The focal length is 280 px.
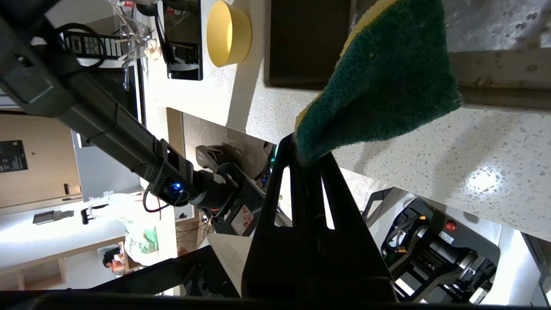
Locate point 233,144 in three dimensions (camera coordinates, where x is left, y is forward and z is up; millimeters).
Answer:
(374, 2457, 84)

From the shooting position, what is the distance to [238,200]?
66.0 cm

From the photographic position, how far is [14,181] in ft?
8.55

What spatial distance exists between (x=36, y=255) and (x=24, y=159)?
0.96 meters

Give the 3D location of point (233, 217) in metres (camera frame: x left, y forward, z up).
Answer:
(0.103, 0.660, -0.150)

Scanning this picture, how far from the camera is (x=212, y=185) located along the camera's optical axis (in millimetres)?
631

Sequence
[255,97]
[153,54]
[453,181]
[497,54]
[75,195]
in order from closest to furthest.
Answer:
1. [453,181]
2. [497,54]
3. [255,97]
4. [153,54]
5. [75,195]

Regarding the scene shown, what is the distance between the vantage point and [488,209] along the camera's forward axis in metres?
0.25

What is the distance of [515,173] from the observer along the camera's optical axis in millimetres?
229

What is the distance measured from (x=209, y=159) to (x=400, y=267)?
1749 mm

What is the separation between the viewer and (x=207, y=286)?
0.29 meters

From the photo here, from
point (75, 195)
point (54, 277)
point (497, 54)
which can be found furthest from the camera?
point (54, 277)

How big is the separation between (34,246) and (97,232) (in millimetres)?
531

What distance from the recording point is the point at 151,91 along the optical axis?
1.20 m

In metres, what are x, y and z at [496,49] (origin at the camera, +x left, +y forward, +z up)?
(-0.312, 0.386, 0.148)

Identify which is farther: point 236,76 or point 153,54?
point 153,54

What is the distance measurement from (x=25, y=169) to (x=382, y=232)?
10.582 ft

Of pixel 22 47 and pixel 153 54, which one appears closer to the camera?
pixel 22 47

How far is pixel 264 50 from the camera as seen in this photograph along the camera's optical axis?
0.52 metres

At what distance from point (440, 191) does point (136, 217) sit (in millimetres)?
1624

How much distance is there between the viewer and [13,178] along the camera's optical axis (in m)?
2.60

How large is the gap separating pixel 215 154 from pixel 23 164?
1.90 metres

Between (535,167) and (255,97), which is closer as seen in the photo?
(535,167)
